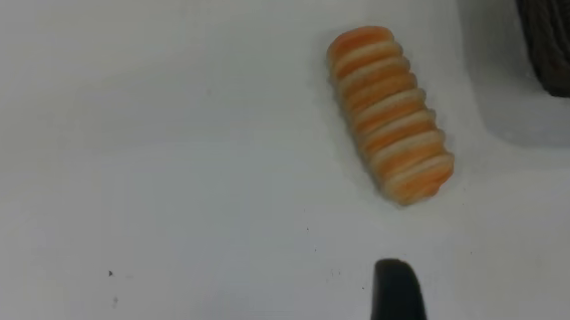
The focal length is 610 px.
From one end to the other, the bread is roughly 146 mm.
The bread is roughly 62 mm across.
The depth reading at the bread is 457 mm.
